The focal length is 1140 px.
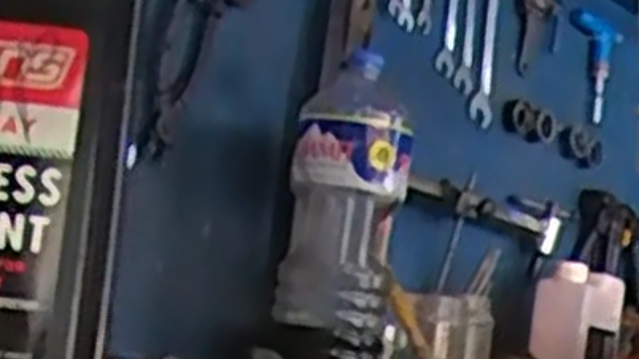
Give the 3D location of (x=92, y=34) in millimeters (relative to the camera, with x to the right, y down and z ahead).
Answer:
(-89, -57, 448)

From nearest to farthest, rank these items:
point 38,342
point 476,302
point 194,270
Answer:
point 38,342
point 194,270
point 476,302

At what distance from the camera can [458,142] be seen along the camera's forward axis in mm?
1298

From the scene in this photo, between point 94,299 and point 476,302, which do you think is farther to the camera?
point 476,302

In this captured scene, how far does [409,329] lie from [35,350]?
74.9cm

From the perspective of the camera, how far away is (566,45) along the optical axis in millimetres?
1490

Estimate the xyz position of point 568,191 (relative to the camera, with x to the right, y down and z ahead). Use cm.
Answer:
(32.6, 1.6, 149.5)

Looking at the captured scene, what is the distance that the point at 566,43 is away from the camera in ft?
4.888

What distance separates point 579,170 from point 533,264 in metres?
0.183

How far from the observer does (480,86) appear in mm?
1344

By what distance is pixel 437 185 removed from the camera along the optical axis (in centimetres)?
125.0

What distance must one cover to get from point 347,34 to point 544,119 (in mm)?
419

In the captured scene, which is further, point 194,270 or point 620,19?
point 620,19

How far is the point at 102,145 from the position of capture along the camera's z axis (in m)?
0.454

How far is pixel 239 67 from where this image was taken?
1036 mm

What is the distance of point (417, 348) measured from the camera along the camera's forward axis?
3.757 feet

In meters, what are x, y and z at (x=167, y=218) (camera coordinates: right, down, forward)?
(-0.129, 0.033, 0.968)

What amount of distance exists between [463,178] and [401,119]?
281 mm

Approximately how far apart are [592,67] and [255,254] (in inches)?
26.01

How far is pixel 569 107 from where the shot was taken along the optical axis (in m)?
1.507

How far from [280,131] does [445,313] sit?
0.820 feet

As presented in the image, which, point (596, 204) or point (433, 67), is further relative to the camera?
point (596, 204)

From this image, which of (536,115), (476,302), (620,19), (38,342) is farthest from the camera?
(620,19)
